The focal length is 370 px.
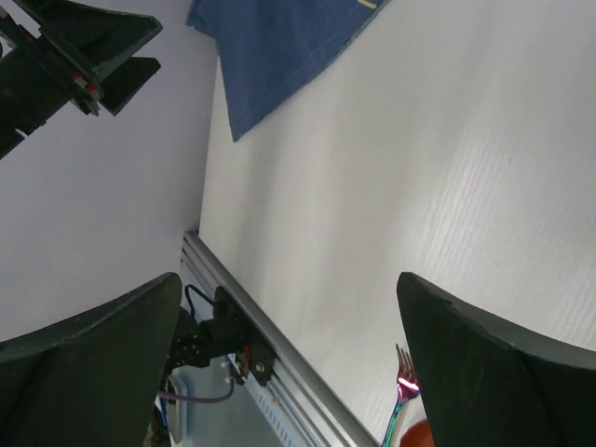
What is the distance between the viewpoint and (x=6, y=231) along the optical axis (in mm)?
635

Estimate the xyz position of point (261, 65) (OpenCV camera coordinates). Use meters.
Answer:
(-0.052, -0.228, 0.514)

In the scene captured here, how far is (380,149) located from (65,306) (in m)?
0.732

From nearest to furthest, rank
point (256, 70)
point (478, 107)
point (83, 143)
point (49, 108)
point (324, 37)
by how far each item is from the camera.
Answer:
point (478, 107)
point (49, 108)
point (324, 37)
point (256, 70)
point (83, 143)

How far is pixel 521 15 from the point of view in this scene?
9.60 inches

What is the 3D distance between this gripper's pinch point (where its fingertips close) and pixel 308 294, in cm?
32.4

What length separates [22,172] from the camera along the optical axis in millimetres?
612

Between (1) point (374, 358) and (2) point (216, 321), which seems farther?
(2) point (216, 321)

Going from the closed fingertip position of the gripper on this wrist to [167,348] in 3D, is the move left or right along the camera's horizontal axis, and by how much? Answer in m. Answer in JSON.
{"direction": "left", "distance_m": 0.044}

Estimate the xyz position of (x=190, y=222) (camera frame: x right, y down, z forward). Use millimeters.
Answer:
(-245, -10, 830)

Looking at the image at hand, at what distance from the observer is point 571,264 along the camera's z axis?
9.08 inches

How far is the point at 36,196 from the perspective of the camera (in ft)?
2.093

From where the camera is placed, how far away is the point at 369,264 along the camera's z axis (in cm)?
37.4

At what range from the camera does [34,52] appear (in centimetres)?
30.8

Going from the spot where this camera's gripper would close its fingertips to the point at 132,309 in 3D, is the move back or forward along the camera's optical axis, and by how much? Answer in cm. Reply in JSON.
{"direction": "back", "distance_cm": 4.6}

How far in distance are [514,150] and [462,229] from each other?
7.0 cm

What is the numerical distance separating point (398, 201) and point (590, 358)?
277mm

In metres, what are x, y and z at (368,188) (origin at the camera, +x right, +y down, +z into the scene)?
(0.071, -0.038, 0.368)

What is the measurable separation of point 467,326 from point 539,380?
26 mm

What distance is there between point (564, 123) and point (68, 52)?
373 mm

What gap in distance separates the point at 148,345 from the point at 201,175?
0.716 meters

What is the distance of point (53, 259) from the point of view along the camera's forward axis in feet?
2.293

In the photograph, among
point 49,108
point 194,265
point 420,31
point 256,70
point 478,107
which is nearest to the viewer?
point 478,107

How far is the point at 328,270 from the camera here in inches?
16.87

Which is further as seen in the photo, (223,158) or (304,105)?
(223,158)

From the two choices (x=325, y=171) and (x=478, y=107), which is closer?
(x=478, y=107)

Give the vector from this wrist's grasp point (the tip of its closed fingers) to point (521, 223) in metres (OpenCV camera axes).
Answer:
(0.160, -0.023, 0.104)
